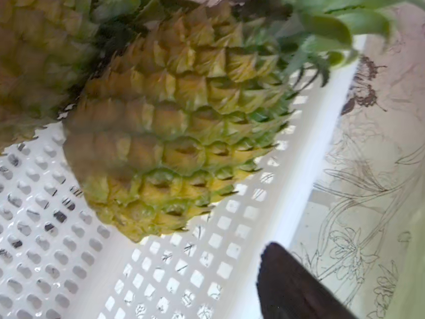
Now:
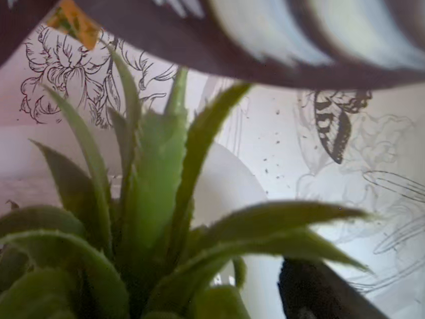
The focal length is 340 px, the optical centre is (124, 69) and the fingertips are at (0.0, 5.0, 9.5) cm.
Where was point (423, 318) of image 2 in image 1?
[326, 217]
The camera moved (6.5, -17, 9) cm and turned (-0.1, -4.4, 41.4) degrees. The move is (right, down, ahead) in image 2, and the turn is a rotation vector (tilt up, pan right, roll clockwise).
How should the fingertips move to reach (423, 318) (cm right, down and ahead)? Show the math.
Same point in image 1: (326, 217)
Lens distortion: small
Corrected for the turn = (326, 217) rotated by (0.1, 4.4, -41.4) degrees = (413, 35)
Parallax in y = 35 - 318 = -283 px
Pixels from centre = 35 - 69 = -34 px
Depth = (focal length * move down - pixels from centre * move ahead) / parallax = (340 * (-17) - (-34) * 9) / (-283) = (-5780 - (-306)) / (-283) = -5474 / (-283) = 19.3 cm
Right of the camera ≈ 17.1 cm
Down from the camera ≈ 13.3 cm
Offset = (right, down, depth) - fingertips = (17.1, 13.3, 19.3) - (0.0, 5.0, 9.5) = (17.1, 8.3, 9.8) cm
Between the fingers? no
